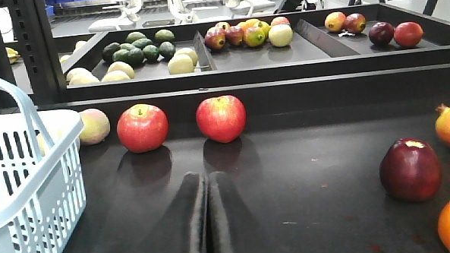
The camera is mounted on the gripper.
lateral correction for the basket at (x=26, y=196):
left
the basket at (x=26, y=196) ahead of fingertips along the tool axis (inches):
8.7
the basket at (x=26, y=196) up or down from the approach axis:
down
